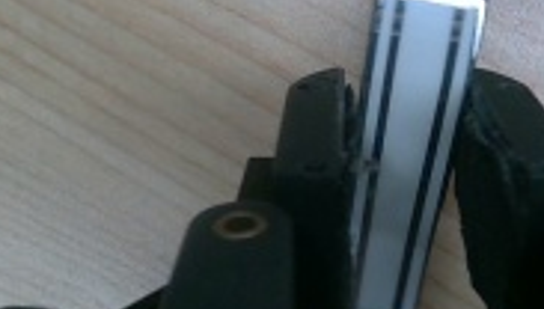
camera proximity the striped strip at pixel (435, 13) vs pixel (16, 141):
striped strip at pixel (435, 13)
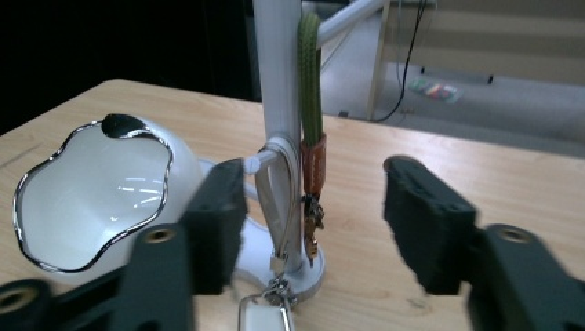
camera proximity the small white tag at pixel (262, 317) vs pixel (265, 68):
pixel (265, 68)
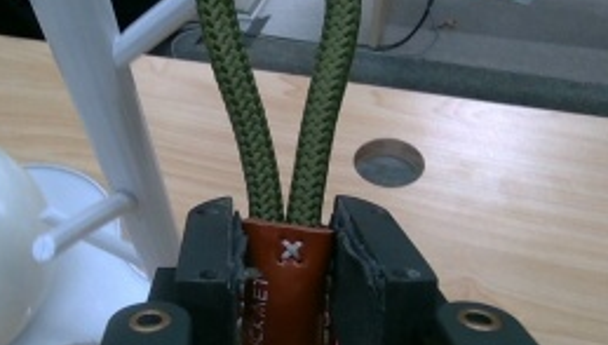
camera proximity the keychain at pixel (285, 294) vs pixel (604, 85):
keychain at pixel (285, 294)
